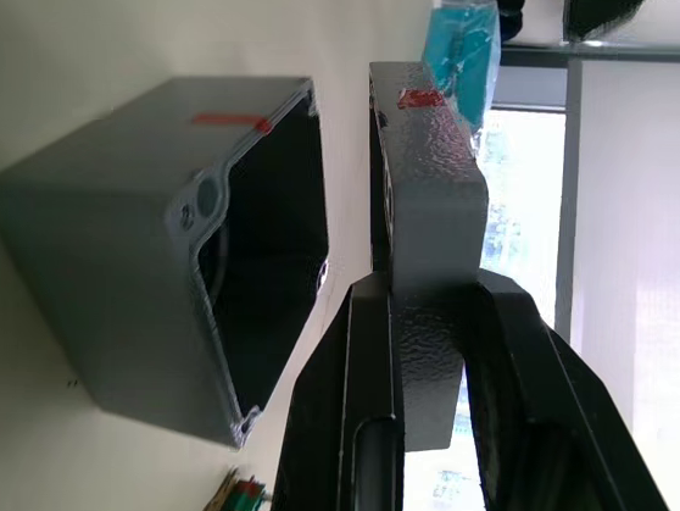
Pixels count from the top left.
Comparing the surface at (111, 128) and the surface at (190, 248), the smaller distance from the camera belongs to the surface at (190, 248).
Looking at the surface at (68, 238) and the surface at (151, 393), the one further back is the surface at (151, 393).
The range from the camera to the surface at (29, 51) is 0.097m.
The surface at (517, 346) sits 0.068m from the camera.
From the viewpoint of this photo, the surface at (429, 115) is 0.107m away.
